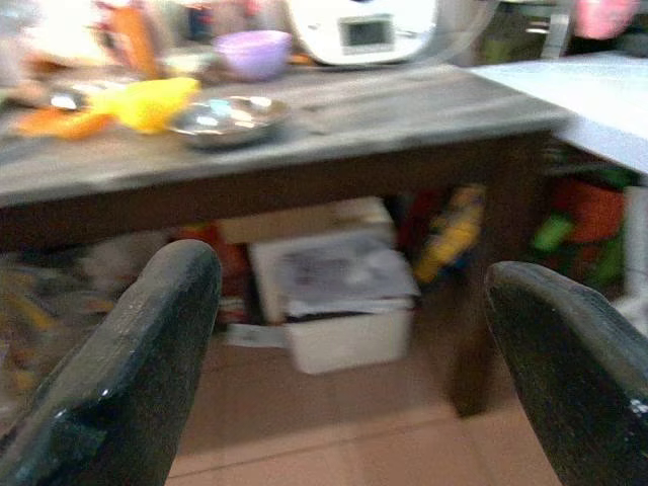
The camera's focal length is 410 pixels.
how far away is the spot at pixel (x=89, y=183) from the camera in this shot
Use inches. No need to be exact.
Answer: That's 18 inches.
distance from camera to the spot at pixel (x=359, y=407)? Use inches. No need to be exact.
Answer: The camera is 39 inches from the spot at pixel (x=359, y=407).
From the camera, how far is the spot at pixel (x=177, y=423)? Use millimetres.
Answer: Close to 76 millimetres.
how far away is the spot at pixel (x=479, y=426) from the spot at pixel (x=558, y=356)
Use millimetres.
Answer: It's about 982 millimetres.
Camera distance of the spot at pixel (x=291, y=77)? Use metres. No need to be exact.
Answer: 0.83 metres, roughly.
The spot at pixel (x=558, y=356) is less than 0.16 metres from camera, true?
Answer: yes
